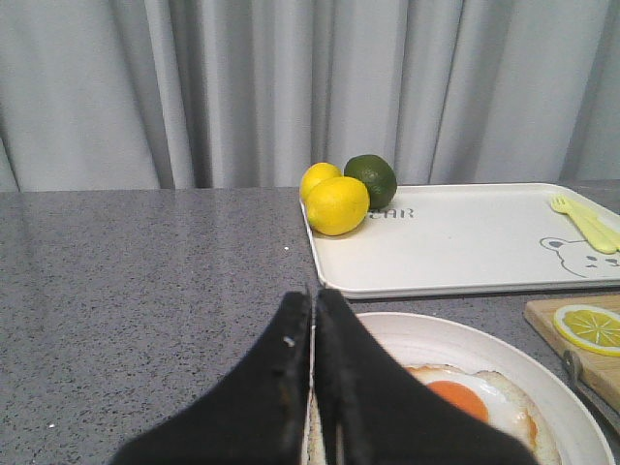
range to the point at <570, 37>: 690 millimetres
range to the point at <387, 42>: 643 millimetres
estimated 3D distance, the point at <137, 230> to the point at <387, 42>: 404 millimetres
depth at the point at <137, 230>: 563 millimetres
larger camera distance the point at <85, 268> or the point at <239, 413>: The point at <85, 268>
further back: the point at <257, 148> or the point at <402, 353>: The point at <257, 148>
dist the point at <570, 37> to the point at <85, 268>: 706 millimetres
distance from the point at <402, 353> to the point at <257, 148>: 466 millimetres
